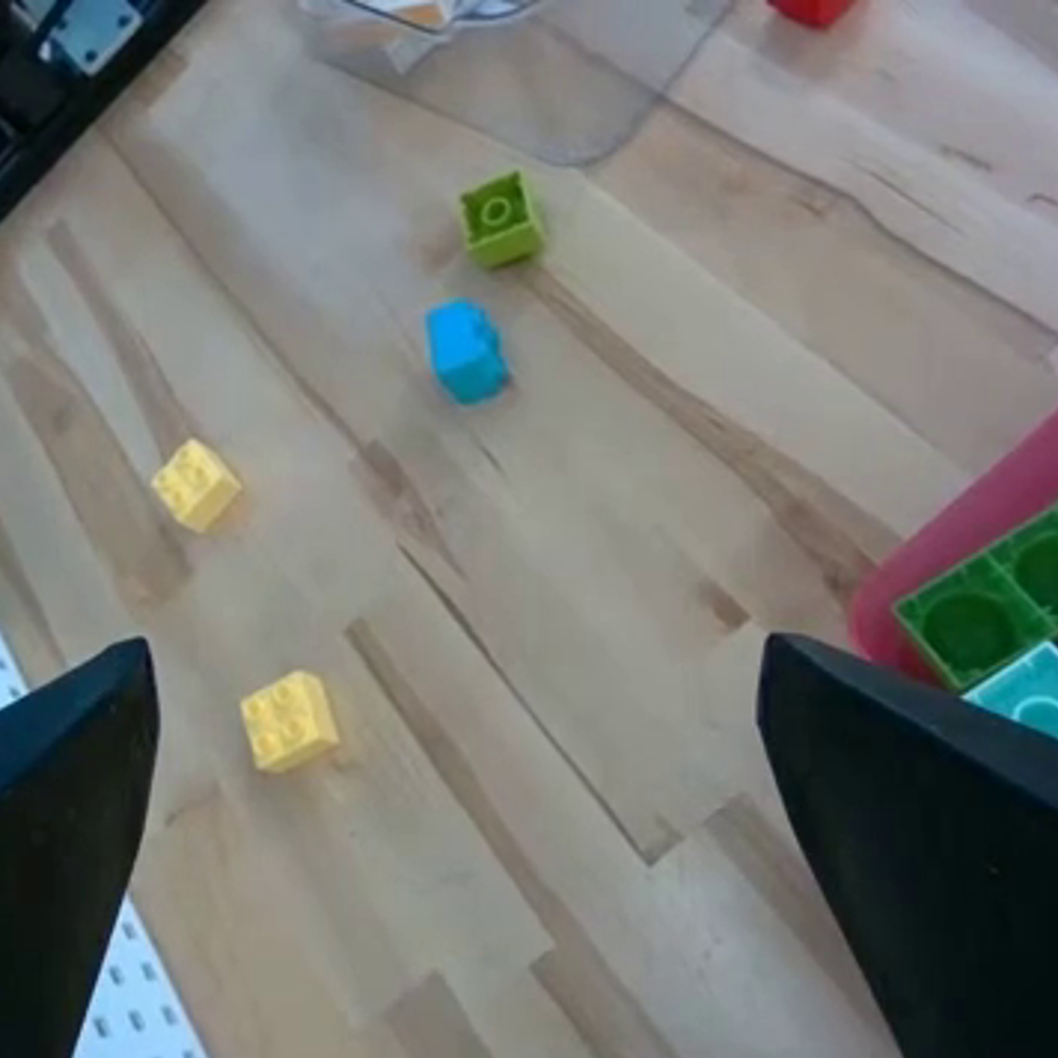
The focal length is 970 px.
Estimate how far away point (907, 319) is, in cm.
36.0
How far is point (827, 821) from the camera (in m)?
0.093
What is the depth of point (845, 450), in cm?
35.6
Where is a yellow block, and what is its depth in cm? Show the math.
Position in the image: (292, 732)
Edges: (251, 741), (328, 702)
Span in pixels = sqrt((328 - 251)**2 + (741 - 702)**2) = 86 px
Physical span ~ 3.6 cm
Depth = focal length * physical span / span in pixels = 970 * 3.6 / 86 = 40.6 cm
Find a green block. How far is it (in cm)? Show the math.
Position in the image: (503, 233)
Edges: (487, 184), (512, 260)
Span in pixels = sqrt((512 - 487)**2 + (260 - 184)**2) = 80 px
Physical span ~ 3.8 cm
Depth = focal length * physical span / span in pixels = 970 * 3.8 / 80 = 46.1 cm
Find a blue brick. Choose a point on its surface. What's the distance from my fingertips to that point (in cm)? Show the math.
Where the fingertips would meet: pixel (484, 695), depth ~ 10.9 cm
Blue brick: pixel (465, 340), depth ~ 40.9 cm
Forward = object depth - fingertip depth = 40.9 - 10.9 = 30.0 cm
Right of the fingertips ~ 2.1 cm
Down from the fingertips ~ -9.9 cm
Total distance = sqrt(forward**2 + right**2 + down**2) = sqrt(30.0**2 + 2.1**2 + (-9.9)**2) = 31.7 cm
